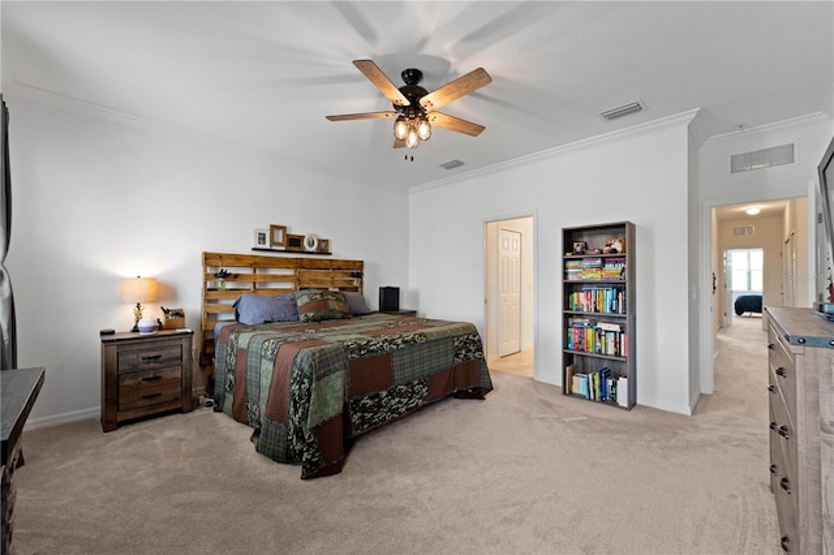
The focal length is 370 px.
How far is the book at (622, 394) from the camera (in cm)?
346.3
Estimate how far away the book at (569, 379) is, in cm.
381.8
